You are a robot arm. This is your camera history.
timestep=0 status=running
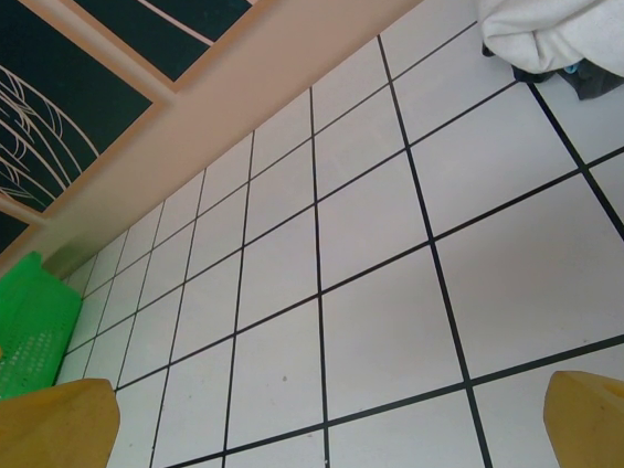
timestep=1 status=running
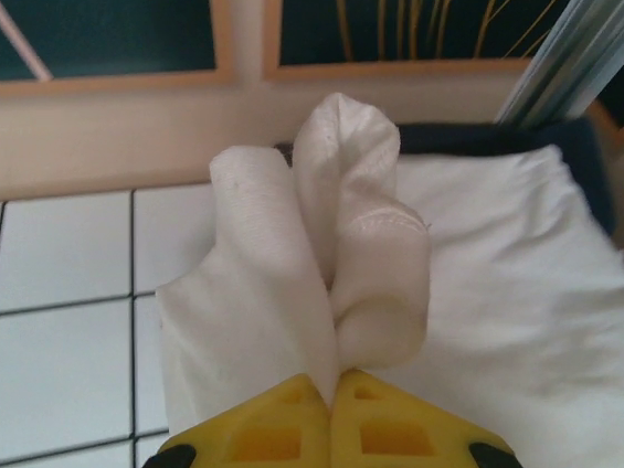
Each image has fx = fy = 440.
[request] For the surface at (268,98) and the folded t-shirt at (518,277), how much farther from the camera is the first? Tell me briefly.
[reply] 59 mm, approximately.
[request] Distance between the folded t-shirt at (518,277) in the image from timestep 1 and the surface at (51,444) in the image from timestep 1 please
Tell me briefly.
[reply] That's roughly 313 mm.
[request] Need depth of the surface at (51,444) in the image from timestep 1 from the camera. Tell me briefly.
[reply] Somewhere near 276 mm.
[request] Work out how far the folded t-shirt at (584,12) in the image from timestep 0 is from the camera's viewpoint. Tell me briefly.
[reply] Around 219 mm.
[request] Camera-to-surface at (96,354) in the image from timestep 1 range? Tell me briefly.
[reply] I'd estimate 306 mm.
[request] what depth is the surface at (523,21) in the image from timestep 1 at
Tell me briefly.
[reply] 315 mm or so.
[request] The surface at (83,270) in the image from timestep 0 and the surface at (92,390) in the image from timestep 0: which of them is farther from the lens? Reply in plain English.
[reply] Looks like the surface at (83,270) in the image from timestep 0.
